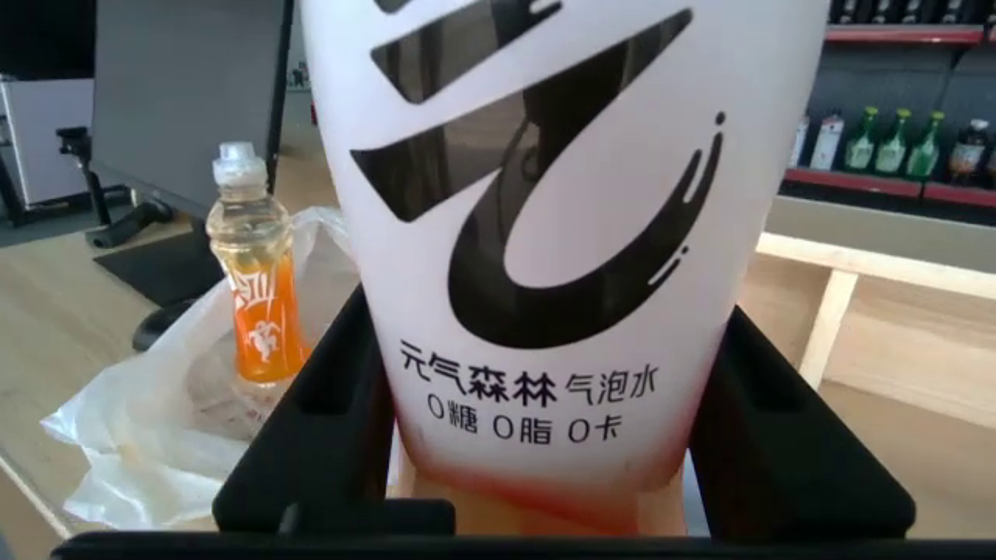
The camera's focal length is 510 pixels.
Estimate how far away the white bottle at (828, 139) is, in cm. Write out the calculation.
True size ≈ 19.4 cm
Edge pixels: (819, 169), (837, 111)
Apparent size = √((837 - 819)² + (169 - 111)²) = 61 px
Depth = focal length × true size / apparent size = 510 × 19.4 / 61 = 162.2 cm
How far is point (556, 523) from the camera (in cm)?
8.8
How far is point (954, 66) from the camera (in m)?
1.492
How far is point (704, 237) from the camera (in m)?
0.063
